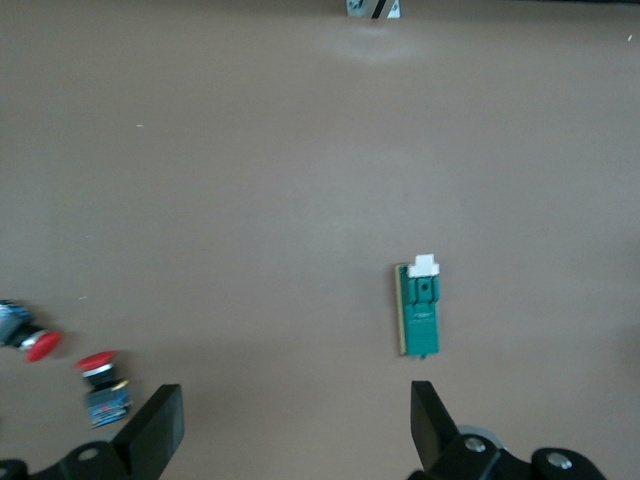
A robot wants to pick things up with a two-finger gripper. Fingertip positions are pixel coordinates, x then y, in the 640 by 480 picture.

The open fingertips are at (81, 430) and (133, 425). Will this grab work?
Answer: No

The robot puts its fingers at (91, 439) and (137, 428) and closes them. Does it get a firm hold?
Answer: No

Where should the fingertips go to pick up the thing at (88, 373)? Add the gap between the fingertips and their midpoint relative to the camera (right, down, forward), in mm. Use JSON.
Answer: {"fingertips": [[81, 393], [134, 378]], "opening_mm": 61, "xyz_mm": [-258, 171, 463]}

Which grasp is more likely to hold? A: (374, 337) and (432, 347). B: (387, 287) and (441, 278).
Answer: B

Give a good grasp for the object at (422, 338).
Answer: [[393, 302], [439, 311]]

